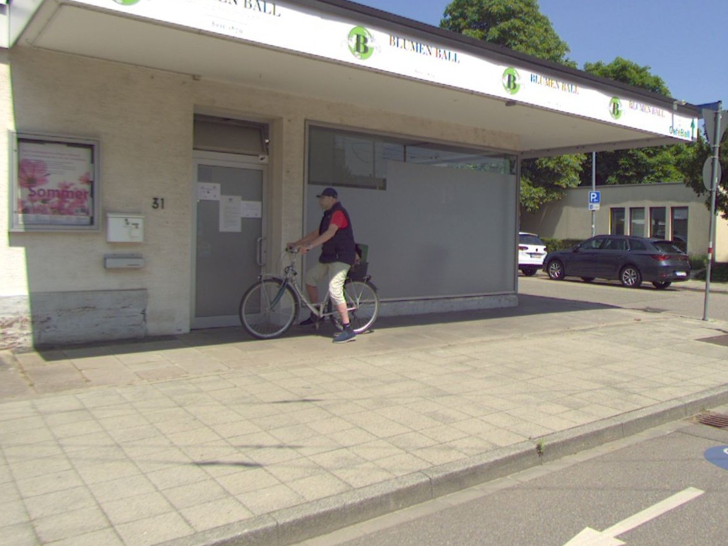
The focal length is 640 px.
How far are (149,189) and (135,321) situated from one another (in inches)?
58.1

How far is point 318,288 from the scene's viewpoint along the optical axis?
830 centimetres

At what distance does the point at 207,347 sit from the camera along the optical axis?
290 inches

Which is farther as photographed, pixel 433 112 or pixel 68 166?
pixel 433 112

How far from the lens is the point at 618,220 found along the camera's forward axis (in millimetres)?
28976

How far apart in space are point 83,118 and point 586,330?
6.94m

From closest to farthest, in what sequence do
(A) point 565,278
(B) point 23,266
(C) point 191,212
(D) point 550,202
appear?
(B) point 23,266 → (C) point 191,212 → (A) point 565,278 → (D) point 550,202

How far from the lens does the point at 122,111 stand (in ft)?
25.1

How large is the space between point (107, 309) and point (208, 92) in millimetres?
2739

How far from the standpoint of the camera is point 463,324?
9.32 m

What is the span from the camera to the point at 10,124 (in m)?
7.04

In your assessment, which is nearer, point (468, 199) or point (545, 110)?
point (545, 110)

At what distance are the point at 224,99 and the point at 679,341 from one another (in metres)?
6.73

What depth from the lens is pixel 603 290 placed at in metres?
15.8

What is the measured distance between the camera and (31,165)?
7.17 meters

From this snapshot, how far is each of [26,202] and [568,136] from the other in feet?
28.8

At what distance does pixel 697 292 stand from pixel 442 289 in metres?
9.07

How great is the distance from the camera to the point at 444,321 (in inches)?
376

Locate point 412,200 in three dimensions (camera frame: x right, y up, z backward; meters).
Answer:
(0.77, 1.08, -9.96)

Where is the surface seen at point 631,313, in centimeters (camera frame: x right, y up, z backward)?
(472, -70, -1087)

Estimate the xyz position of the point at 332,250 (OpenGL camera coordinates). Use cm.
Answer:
(-37, 27, -804)

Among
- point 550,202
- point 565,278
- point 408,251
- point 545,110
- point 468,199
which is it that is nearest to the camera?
point 545,110

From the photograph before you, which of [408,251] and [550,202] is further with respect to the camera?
[550,202]
